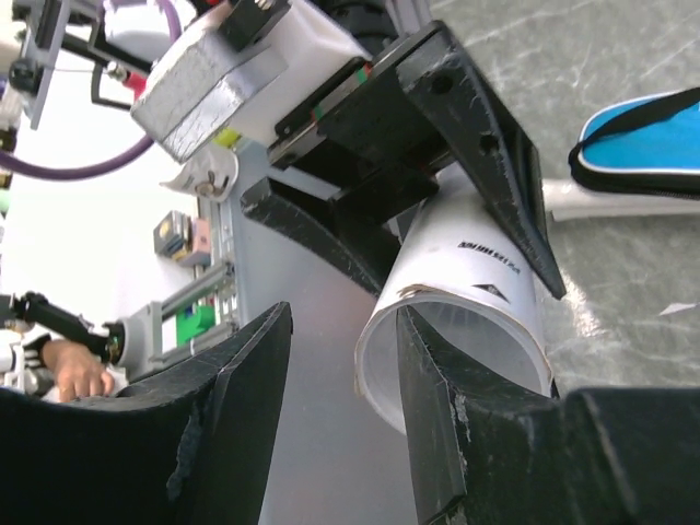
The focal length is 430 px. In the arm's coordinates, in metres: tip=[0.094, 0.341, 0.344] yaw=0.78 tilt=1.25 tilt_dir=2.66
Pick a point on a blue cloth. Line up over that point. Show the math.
Blue cloth: pixel (667, 144)
Going straight down, the gripper lands at: (603, 349)
Gap right in the image ≈ 0.078 m
Gap up in the image ≈ 0.152 m
Image right, in the arm's axes = (cos(yaw), sin(yaw)) = (cos(0.78), sin(0.78)) = (0.711, 0.703)
Image up, in the arm's axes = (-sin(yaw), cos(yaw)) = (-0.703, 0.711)
Move = gap right * image right + gap up * image up = 0.078 * (0.711, 0.703) + 0.152 * (-0.703, 0.711) = (-0.051, 0.163) m
Target = tip + move = (0.094, 0.341) + (-0.051, 0.163) = (0.043, 0.504) m
Length of the move = sqrt((-0.051)^2 + 0.163^2) = 0.171 m
Lined up to begin with (within 0.02 m)? 0.171 >= 0.02, so no
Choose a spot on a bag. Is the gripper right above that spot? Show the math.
Bag: pixel (638, 148)
Going straight down, the gripper lands at: (603, 349)
Gap right in the image ≈ 0.060 m
Gap up in the image ≈ 0.153 m
Image right, in the arm's axes = (cos(yaw), sin(yaw)) = (cos(0.78), sin(0.78)) = (0.711, 0.703)
Image up, in the arm's axes = (-sin(yaw), cos(yaw)) = (-0.703, 0.711)
Move = gap right * image right + gap up * image up = 0.060 * (0.711, 0.703) + 0.153 * (-0.703, 0.711) = (-0.065, 0.151) m
Target = tip + move = (0.094, 0.341) + (-0.065, 0.151) = (0.029, 0.492) m
Length of the move = sqrt((-0.065)^2 + 0.151^2) = 0.164 m
Lined up (within 0.02 m)? 0.164 >= 0.02, so no
